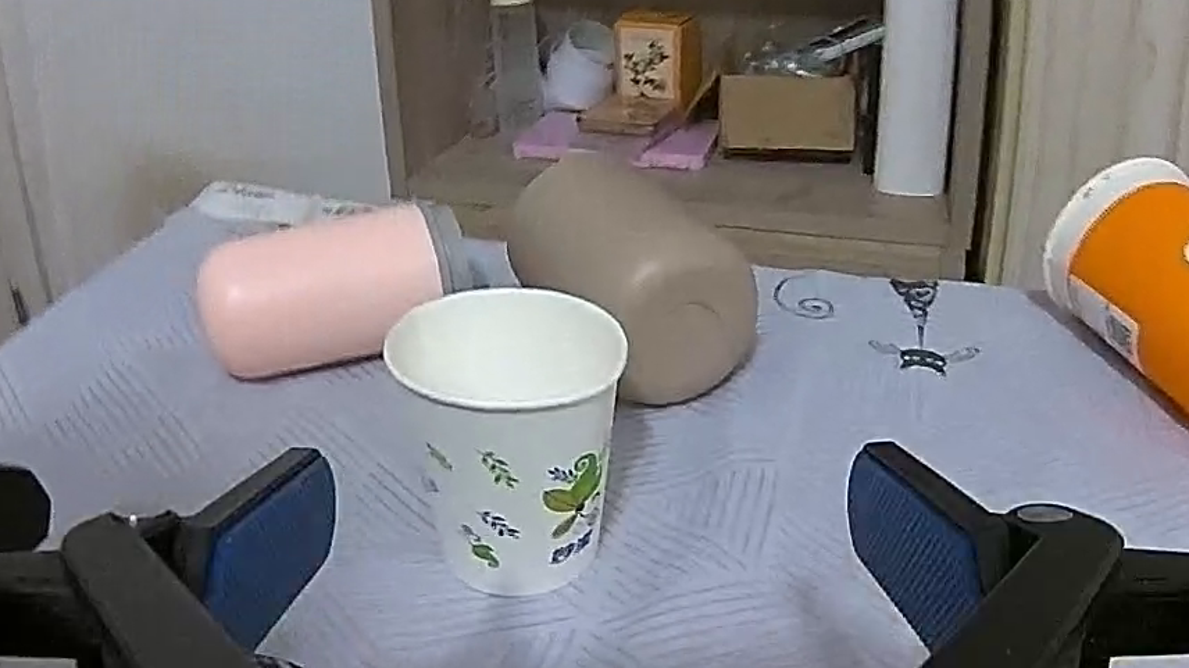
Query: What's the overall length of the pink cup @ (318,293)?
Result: 0.117 m
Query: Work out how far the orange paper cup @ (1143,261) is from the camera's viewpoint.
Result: 0.391 m
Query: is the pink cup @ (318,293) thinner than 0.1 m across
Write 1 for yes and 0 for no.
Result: 1
